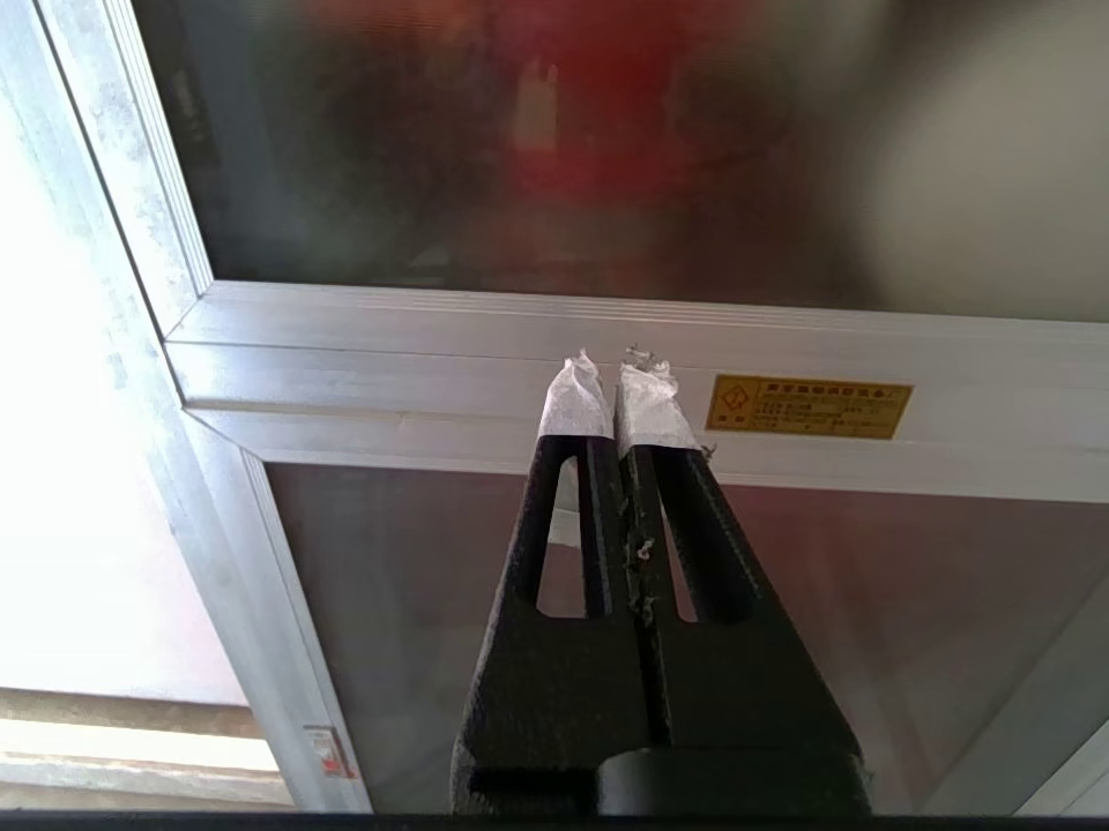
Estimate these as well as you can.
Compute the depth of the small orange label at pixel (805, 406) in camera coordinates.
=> The depth is 0.348 meters.
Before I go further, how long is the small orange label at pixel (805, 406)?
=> That's around 0.091 meters.
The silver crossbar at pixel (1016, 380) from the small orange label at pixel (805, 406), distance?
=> ~0.094 meters
